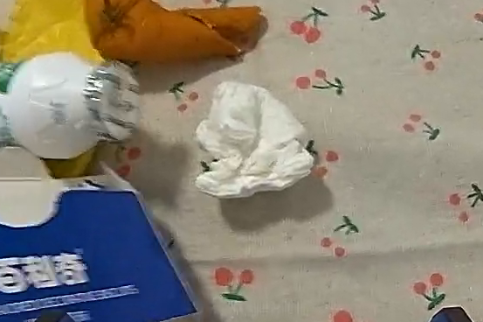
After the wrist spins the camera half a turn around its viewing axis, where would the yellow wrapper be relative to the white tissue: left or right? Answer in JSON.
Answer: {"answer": "right"}
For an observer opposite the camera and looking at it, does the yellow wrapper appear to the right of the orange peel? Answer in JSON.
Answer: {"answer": "yes"}
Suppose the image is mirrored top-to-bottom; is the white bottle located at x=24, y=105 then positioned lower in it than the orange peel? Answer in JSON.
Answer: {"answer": "no"}
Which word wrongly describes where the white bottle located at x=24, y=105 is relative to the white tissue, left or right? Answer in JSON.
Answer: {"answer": "right"}
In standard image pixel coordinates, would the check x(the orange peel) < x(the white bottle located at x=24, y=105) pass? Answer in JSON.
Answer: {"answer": "no"}
